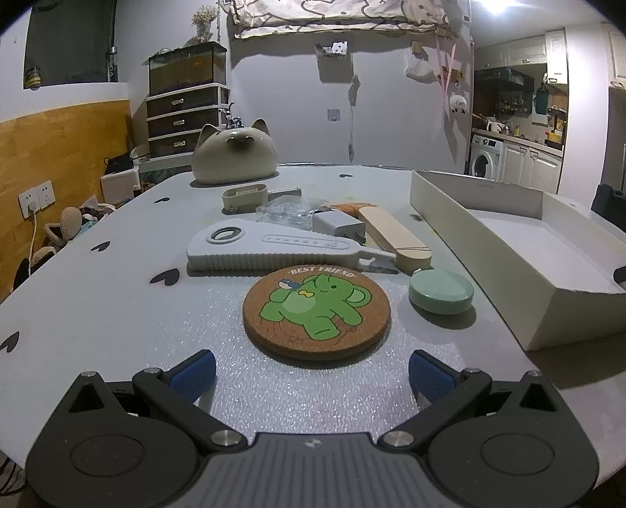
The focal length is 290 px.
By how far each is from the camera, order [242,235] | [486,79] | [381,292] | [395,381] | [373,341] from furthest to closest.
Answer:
[486,79]
[242,235]
[381,292]
[373,341]
[395,381]

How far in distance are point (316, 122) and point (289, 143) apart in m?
0.161

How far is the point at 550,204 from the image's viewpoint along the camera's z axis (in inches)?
14.67

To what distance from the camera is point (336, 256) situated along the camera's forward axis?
0.239 metres

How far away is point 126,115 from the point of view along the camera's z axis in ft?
3.514

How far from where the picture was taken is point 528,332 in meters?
0.155

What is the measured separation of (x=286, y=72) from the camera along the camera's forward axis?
1054mm

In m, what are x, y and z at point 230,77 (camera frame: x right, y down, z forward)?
(-0.377, -0.952, 1.054)

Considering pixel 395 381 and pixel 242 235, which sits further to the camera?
pixel 242 235

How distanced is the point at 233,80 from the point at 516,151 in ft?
8.086

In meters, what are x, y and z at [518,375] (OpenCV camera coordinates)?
(0.128, 0.056, 0.143)

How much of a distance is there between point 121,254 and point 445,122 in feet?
4.652

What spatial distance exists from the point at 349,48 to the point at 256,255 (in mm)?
1280

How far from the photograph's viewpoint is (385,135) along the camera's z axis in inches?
47.33

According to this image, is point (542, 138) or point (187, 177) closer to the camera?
point (187, 177)

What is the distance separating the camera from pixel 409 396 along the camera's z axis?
0.139m

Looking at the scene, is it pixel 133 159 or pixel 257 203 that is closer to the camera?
pixel 257 203

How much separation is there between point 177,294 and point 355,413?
164 mm

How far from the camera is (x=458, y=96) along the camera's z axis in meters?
1.026

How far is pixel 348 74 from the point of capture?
1050 millimetres

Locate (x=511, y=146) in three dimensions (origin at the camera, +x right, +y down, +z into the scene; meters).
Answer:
(1.895, -1.318, 2.072)

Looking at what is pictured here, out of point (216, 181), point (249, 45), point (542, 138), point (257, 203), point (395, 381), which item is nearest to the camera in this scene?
point (395, 381)

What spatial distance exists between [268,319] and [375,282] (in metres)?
0.096
